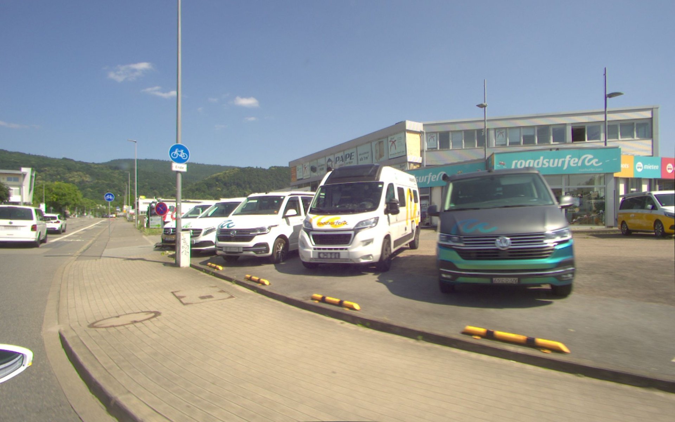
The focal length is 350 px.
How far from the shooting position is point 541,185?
5.59 meters

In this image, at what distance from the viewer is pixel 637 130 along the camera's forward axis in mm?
33590

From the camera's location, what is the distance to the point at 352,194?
36.1 ft

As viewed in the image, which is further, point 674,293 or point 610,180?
point 610,180

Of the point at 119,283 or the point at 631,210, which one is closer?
the point at 119,283

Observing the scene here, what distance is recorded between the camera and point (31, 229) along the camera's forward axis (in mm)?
16159

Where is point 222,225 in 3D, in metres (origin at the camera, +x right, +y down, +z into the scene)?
(-3.16, 0.20, 9.41)

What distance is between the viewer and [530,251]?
4539 millimetres

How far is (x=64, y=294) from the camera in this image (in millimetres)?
6755

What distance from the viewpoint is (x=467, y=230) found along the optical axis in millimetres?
4921

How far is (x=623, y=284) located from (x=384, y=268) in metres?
4.08

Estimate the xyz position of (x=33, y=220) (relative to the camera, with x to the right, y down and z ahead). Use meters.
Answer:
(-14.15, 0.13, 16.03)

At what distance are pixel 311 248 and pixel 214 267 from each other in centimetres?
306

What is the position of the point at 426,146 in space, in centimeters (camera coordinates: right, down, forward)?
(987, -764, 3849)

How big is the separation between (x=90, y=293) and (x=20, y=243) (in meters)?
16.3

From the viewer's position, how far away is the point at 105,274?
8.98 metres

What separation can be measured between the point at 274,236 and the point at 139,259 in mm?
5631

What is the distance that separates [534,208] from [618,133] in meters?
38.9

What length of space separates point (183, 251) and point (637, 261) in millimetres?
10897

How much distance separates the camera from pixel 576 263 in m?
4.47

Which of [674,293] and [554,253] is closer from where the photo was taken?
[554,253]

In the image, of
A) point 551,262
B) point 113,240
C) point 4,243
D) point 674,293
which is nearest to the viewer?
point 551,262

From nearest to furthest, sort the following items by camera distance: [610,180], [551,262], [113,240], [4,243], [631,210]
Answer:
[551,262] → [631,210] → [4,243] → [610,180] → [113,240]
